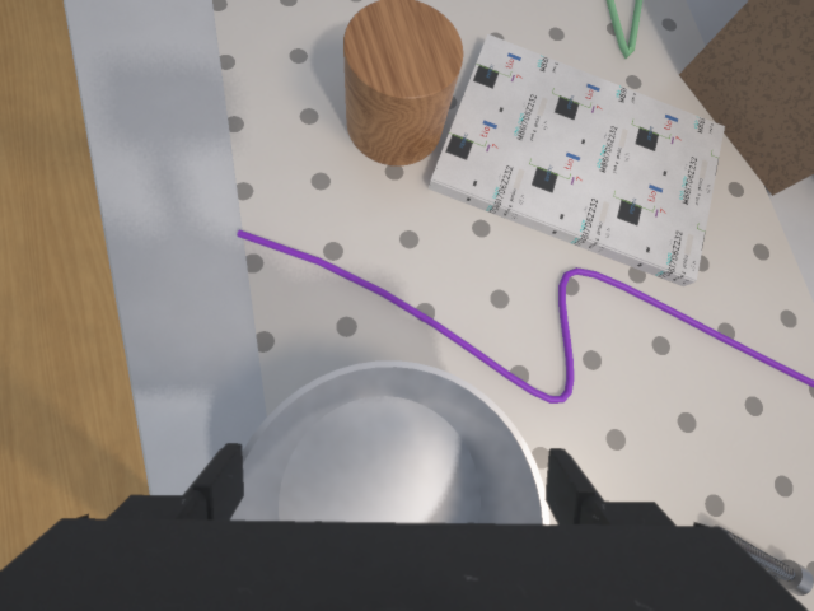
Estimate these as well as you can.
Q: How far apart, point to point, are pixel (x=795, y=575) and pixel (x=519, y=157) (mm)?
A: 274 millimeters
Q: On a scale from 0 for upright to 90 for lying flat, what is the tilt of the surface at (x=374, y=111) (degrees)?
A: 0 deg
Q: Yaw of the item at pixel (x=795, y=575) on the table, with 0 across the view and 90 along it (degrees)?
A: 30 deg
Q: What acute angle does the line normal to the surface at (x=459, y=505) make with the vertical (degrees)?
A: 0 deg
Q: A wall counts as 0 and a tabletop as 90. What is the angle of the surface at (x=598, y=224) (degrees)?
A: 90 deg
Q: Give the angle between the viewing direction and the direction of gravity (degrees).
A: 15 deg
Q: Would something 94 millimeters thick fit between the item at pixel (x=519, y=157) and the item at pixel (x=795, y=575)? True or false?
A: true
